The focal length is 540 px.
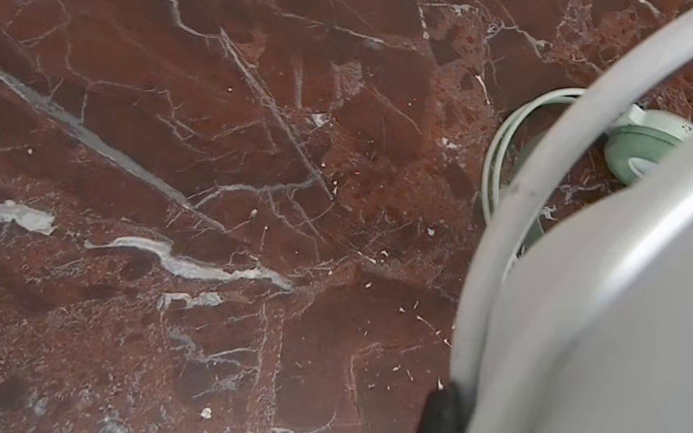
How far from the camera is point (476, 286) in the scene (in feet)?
0.29

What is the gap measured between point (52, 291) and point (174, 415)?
10.1cm

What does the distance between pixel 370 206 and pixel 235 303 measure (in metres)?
0.11

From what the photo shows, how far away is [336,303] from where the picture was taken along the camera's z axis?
1.399 feet

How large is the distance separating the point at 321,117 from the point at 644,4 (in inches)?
16.01

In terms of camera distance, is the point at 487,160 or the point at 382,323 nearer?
the point at 382,323

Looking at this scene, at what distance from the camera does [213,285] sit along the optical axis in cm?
40.4

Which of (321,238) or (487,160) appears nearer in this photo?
(321,238)

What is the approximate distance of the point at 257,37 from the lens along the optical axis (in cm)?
41.8

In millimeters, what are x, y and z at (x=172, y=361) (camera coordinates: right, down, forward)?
(-101, 80, 396)

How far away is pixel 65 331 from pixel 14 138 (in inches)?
4.39

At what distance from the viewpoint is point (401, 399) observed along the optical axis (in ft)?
1.44

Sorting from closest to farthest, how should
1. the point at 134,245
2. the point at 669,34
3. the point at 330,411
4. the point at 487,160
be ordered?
1. the point at 669,34
2. the point at 134,245
3. the point at 330,411
4. the point at 487,160

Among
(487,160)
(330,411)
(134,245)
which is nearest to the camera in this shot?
(134,245)

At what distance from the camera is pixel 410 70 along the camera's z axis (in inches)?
17.84

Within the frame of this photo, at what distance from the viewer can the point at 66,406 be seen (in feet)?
1.25

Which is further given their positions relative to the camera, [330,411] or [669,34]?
[330,411]

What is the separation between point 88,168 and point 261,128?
0.11m

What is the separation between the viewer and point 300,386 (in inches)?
16.43

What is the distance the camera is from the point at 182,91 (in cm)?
40.3

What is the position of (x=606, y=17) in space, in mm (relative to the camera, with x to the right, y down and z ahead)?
(283, -201, 525)

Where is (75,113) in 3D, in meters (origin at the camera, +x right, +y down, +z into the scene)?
(-0.164, -0.065, 0.385)

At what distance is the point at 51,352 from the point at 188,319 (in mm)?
70
